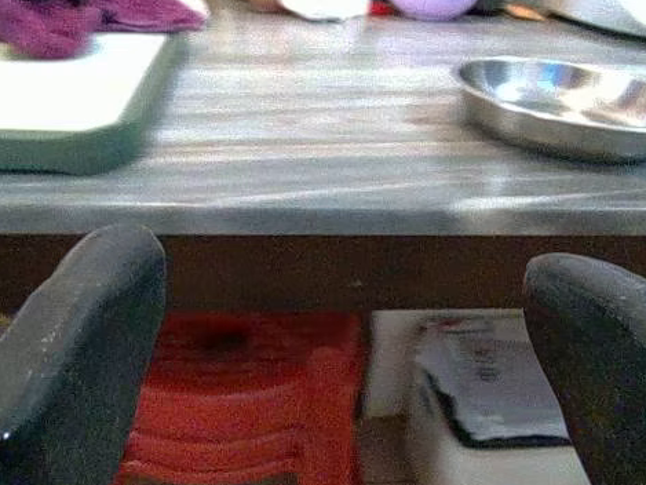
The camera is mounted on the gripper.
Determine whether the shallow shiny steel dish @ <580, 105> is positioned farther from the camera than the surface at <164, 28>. No.
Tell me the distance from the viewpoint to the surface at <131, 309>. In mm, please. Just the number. 81
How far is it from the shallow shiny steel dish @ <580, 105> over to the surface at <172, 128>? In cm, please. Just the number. 28.0
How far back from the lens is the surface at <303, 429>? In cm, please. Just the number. 54.1
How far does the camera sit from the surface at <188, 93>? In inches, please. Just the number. 15.3
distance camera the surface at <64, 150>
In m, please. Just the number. 0.255
